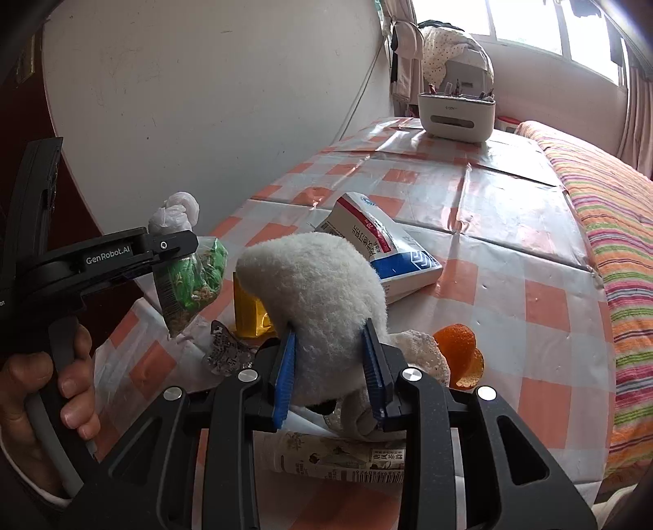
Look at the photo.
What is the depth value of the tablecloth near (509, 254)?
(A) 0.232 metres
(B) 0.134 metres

(A) 0.232 metres

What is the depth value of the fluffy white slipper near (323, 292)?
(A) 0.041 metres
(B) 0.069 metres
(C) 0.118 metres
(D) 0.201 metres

(C) 0.118 metres

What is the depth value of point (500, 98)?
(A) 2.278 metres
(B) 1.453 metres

(B) 1.453 metres

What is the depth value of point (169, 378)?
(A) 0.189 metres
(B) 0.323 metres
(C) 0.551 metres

(A) 0.189 metres

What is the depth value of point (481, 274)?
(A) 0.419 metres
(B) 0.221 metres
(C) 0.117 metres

(B) 0.221 metres

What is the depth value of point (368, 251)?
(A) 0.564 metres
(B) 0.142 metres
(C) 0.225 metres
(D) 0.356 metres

(C) 0.225 metres

